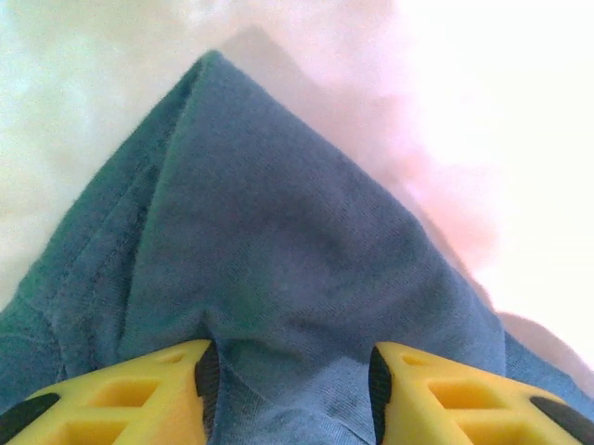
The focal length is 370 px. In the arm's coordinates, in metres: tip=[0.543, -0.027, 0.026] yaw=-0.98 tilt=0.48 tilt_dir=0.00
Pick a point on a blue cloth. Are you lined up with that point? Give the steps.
Blue cloth: at (227, 227)
Going straight down, the gripper lands at: (291, 354)
Gap right in the picture: about -0.016 m
Gap up in the picture: about 0.034 m
Picture right, in the arm's axes = (cos(yaw), sin(yaw)) = (cos(-0.98), sin(-0.98)) = (0.557, -0.830)
Picture up, in the arm's axes = (-sin(yaw), cos(yaw)) = (0.830, 0.557)
Move = gap right * picture right + gap up * picture up = -0.016 * (0.557, -0.830) + 0.034 * (0.830, 0.557) = (0.019, 0.032) m
New position = tip + move = (0.543, -0.027) + (0.019, 0.032) = (0.562, 0.005) m
Length of the move = sqrt(0.019^2 + 0.032^2) = 0.037 m
Lined up (within 0.02 m)? 0.037 >= 0.02, so no
